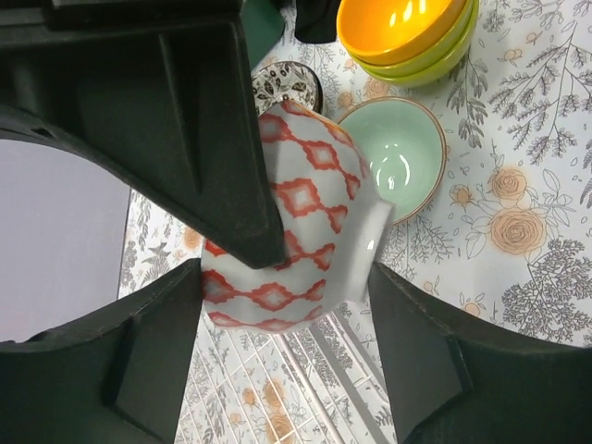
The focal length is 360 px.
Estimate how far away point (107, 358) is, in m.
0.071
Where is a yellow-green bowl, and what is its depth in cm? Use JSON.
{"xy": [435, 53], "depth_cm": 28.9}
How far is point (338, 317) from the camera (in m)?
0.389
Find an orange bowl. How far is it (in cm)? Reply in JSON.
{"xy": [379, 31], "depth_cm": 33.6}
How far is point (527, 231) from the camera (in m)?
0.300
